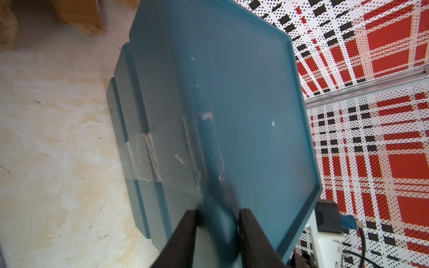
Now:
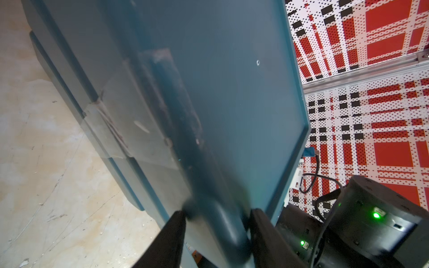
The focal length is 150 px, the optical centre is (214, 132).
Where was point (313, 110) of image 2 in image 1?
[323, 122]
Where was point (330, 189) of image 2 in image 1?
[346, 203]
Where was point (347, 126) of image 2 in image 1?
[359, 138]
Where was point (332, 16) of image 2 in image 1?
[335, 39]
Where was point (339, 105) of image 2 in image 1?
[349, 118]
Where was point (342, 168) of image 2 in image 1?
[357, 181]
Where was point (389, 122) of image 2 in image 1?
[401, 133]
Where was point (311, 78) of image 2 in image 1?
[318, 92]
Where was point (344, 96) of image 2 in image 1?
[354, 108]
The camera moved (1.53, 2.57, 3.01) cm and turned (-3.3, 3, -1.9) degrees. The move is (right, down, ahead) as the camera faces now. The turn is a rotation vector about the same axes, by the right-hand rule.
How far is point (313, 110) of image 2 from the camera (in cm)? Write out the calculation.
Match in image 1: (323, 122)
Lens distortion: small
Corrected for the turn = (323, 122) rotated by (3.3, -3, 1.9) degrees = (312, 117)
Disparity in y = 117 - 110 = 7 px, too small to triangulate
Estimated depth ~ 62.6 cm
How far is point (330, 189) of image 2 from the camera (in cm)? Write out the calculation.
Match in image 1: (346, 203)
Lens distortion: small, but non-square pixels can throw off triangulation
Estimated depth ~ 53.2 cm
